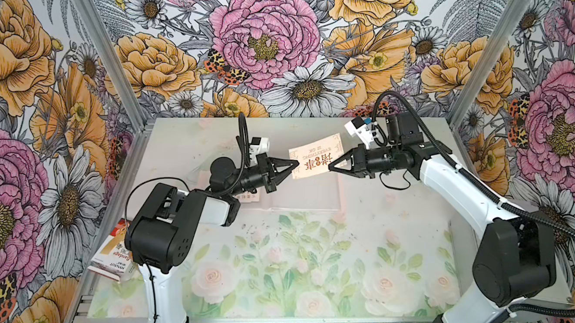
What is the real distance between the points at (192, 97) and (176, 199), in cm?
67.5
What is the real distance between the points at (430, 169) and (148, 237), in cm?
50.8
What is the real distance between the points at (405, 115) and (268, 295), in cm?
55.4
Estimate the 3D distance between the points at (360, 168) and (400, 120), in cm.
13.4
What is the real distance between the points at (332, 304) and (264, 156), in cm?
41.1
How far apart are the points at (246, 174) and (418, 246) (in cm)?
53.2
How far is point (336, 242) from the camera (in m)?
0.935
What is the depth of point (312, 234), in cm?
95.1
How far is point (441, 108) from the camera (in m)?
1.253
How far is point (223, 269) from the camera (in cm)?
88.5
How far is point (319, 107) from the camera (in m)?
1.240
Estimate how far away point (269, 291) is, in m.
0.847
